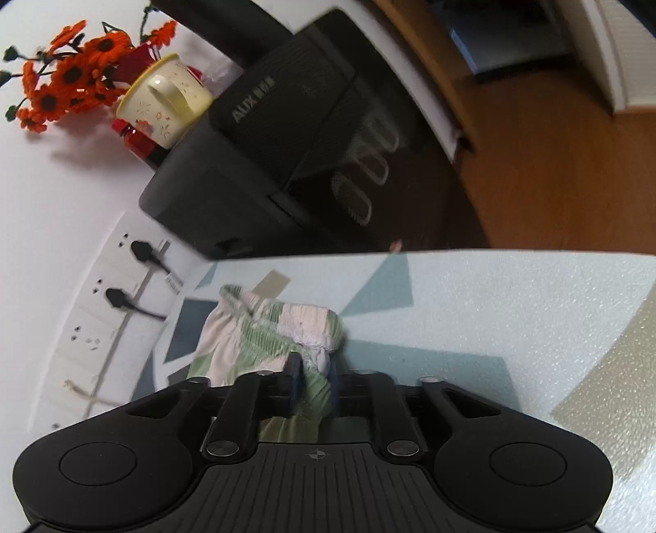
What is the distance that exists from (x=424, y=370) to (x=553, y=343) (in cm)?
6.7

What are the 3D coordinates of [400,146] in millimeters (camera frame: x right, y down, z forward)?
(118, -189, 376)

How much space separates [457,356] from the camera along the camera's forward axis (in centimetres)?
13.4

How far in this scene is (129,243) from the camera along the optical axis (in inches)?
16.67

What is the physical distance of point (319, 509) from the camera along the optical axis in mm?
41

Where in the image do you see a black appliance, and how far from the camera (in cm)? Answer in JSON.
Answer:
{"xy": [287, 144], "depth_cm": 23.9}

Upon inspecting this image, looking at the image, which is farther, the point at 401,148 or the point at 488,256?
the point at 401,148

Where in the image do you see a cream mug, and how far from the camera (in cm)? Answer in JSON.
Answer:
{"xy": [164, 103], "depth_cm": 24.1}

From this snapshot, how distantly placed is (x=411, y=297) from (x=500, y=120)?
1464 millimetres

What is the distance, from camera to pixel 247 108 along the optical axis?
0.688 ft

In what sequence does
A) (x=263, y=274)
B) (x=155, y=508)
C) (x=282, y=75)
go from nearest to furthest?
1. (x=155, y=508)
2. (x=282, y=75)
3. (x=263, y=274)

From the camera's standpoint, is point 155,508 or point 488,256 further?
point 488,256

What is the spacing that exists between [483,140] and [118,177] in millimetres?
1366

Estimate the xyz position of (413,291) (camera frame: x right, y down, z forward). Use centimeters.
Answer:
(5.8, 0.4, 17.3)

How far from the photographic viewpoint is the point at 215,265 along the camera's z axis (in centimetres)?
41.7

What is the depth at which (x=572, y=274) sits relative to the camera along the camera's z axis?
0.11 metres

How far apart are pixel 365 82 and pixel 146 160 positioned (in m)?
0.31

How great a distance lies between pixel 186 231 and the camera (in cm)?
41.1

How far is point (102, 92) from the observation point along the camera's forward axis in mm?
275
